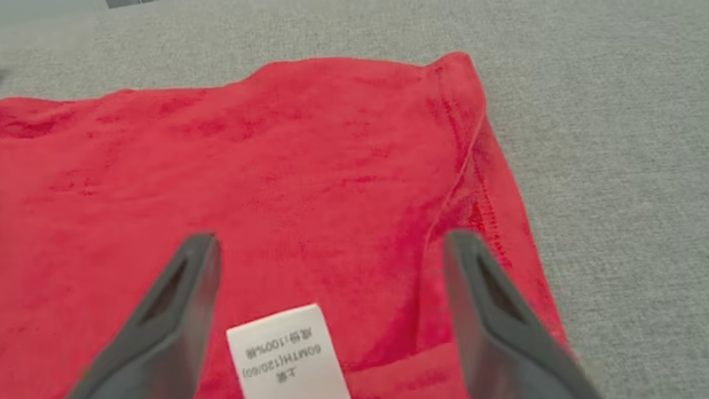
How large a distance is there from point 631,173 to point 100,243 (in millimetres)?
214

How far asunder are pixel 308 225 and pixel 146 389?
0.146m

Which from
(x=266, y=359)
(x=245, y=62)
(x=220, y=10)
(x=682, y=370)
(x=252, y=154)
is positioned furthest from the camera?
(x=220, y=10)

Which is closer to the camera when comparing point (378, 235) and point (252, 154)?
point (378, 235)

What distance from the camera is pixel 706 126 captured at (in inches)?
9.92

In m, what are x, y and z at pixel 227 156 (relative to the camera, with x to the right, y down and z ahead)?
(-0.056, -0.019, 0.248)

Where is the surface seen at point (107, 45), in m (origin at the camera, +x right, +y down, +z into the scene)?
(-0.156, -0.097, 0.346)

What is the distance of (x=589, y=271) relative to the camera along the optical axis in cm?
20.0

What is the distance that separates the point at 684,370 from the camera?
0.175 meters

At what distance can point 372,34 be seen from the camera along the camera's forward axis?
1.052ft

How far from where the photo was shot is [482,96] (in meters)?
0.247

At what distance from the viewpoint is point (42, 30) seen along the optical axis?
380mm

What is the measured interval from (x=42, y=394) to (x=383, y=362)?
0.368ft

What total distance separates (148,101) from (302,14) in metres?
0.123

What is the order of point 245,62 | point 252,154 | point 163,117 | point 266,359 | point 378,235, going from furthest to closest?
1. point 245,62
2. point 163,117
3. point 252,154
4. point 378,235
5. point 266,359

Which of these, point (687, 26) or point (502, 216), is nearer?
point (502, 216)

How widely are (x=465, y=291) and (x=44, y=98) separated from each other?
0.293 metres

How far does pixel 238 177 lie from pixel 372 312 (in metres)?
0.088

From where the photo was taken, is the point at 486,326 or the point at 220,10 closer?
the point at 486,326

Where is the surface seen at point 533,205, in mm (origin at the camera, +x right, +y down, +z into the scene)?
(68, 2, 222)

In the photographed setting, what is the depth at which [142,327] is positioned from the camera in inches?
3.17

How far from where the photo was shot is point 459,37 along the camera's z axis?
313 mm

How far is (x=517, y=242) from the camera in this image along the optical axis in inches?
8.03
